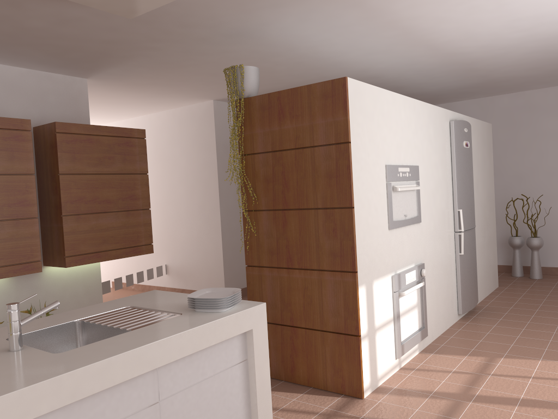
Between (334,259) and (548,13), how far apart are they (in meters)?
2.40

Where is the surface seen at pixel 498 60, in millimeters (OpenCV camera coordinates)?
(2183, -1478, 4809)

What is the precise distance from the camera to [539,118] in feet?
21.3

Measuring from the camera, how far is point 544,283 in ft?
19.6

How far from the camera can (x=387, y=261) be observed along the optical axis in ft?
11.0

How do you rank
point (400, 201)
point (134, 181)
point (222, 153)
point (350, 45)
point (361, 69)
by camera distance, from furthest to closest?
point (222, 153) > point (361, 69) > point (134, 181) > point (350, 45) > point (400, 201)

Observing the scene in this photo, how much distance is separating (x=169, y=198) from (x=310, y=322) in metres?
3.84

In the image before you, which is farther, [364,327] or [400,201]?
[400,201]

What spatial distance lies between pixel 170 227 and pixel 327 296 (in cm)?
388

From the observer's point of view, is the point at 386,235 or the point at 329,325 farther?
the point at 386,235

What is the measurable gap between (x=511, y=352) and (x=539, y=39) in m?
2.63

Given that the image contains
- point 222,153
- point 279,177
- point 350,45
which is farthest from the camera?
point 222,153

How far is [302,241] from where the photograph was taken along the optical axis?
321 cm

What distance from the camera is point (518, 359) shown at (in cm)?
354

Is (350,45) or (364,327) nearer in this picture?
(364,327)

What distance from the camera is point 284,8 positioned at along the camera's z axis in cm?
311

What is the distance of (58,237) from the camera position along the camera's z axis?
13.2ft

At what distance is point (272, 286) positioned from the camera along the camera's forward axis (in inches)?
133

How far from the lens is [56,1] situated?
9.21ft

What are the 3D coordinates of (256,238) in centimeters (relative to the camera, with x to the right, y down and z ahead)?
(-16, 21, 344)

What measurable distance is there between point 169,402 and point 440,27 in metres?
3.24

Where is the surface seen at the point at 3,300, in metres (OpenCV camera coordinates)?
(-2.24, 0.74, 3.94)

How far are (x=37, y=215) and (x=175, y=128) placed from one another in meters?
2.86
